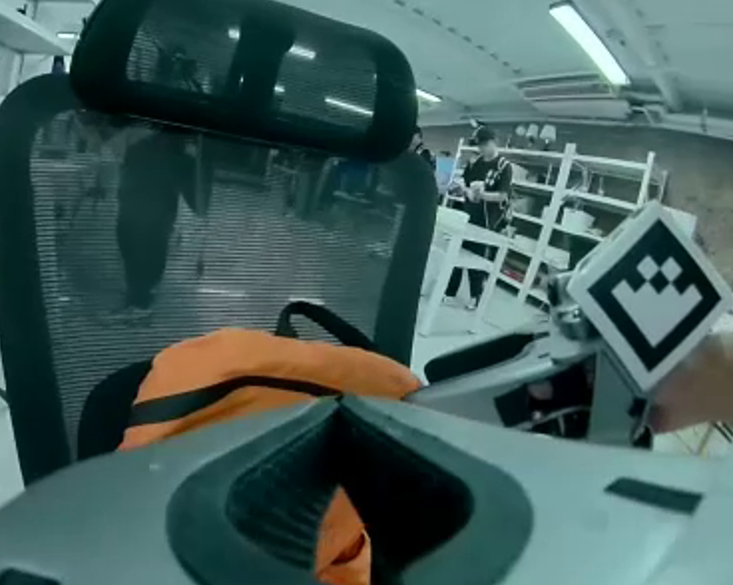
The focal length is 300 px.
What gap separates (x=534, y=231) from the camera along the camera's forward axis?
3.806m

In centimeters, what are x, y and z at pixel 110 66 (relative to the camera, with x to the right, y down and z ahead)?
(-21.8, -19.0, 15.9)

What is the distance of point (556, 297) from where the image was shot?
0.179 metres

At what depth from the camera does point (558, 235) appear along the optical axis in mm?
3473

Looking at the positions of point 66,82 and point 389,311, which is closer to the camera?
point 66,82

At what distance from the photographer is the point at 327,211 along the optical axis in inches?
14.06

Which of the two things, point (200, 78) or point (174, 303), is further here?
point (174, 303)

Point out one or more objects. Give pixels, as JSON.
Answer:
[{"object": "bag", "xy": [245, 383]}]

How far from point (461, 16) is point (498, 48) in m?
0.733

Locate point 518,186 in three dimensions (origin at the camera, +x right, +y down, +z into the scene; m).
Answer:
(2.143, -1.414, 3.842)

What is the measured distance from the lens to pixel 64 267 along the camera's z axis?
203 millimetres

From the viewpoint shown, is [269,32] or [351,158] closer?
[269,32]

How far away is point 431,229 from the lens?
0.422 metres

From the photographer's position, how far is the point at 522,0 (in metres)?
1.855

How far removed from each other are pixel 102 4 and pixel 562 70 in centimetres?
452.4

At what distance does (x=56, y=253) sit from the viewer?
0.195 metres

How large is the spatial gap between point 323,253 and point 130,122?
0.261m

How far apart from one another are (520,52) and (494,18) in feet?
2.396
